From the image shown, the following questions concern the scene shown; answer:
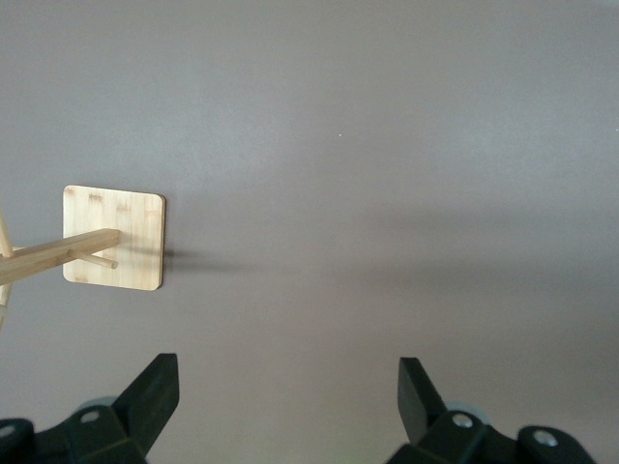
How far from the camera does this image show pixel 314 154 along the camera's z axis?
1.951 ft

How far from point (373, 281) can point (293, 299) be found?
5.42 inches

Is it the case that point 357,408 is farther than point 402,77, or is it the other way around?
point 357,408

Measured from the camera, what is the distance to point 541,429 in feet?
0.349

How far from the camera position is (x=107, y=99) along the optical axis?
585 millimetres

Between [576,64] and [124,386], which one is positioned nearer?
[576,64]

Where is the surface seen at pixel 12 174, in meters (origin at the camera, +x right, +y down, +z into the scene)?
(-0.489, -0.101, 0.605)

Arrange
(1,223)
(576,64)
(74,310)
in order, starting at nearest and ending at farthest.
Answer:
(1,223), (576,64), (74,310)

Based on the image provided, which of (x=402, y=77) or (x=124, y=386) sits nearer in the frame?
(x=402, y=77)

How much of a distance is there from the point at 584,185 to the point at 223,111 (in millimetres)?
587

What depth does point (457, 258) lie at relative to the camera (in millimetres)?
618

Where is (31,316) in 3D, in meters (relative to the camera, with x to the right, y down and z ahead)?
(-0.487, 0.139, 0.643)

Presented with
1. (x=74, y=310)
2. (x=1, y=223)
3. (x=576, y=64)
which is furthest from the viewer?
(x=74, y=310)

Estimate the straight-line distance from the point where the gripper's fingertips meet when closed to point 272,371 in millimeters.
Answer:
523

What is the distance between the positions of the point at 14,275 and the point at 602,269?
82.3 centimetres

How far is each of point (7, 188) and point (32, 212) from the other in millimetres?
54

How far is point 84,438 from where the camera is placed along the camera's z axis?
0.097 meters

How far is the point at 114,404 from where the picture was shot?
0.117 metres

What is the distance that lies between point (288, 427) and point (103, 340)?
0.362m

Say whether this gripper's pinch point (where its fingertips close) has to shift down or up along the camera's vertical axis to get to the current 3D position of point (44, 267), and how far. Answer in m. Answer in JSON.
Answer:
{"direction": "up", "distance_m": 0.027}

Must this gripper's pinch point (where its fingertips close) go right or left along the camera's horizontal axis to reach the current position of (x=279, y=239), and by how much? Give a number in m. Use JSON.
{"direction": "left", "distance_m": 0.045}

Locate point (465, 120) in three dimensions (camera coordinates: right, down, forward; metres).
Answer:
(0.240, -0.182, 0.584)

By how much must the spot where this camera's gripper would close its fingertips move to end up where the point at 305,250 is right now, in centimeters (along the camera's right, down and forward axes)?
(-0.2, -3.8, 45.5)

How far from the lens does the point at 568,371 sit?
646 millimetres

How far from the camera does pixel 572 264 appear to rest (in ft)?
2.026

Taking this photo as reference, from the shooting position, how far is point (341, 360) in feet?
2.128

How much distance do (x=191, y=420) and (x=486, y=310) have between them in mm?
554
